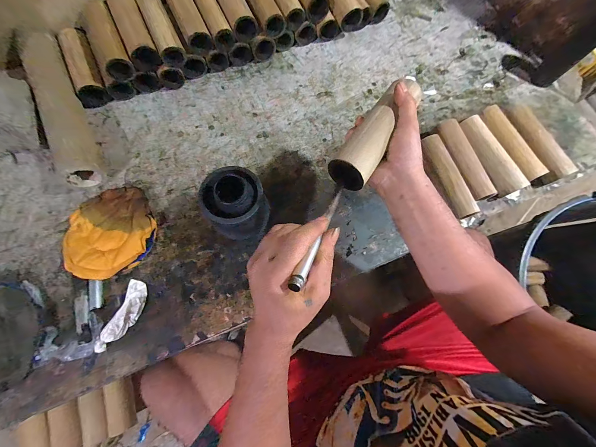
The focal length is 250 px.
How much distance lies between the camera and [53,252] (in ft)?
1.509

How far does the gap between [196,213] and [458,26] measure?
0.816 metres

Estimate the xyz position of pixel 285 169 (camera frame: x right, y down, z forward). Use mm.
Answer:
(-25, -113, 525)

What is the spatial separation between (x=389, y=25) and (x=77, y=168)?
2.596ft

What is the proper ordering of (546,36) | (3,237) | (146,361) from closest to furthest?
(146,361)
(3,237)
(546,36)

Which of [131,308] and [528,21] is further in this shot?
[528,21]

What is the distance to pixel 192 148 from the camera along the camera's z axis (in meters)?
0.546

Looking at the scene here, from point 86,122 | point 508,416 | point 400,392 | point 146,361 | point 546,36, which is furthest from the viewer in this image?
point 546,36

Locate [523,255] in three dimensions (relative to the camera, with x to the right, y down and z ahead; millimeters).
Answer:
(451, 64, 501)

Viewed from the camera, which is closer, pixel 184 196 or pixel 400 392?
pixel 400 392

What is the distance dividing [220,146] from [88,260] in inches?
12.81

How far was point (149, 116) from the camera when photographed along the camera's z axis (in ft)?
1.849

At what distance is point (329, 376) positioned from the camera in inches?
19.49

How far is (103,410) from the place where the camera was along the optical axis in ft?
2.403

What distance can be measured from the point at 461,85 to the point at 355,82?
26.0 centimetres

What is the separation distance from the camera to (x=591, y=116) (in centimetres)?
86.8

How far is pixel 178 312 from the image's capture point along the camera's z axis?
43.3cm

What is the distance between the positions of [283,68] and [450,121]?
15.83 inches

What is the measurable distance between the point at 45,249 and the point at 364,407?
23.89 inches

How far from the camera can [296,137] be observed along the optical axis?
56.0cm

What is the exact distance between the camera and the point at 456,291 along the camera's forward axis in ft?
1.026

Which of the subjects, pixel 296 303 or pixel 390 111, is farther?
pixel 390 111

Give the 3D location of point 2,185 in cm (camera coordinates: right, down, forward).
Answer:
(-58.3, -7.5, 49.4)
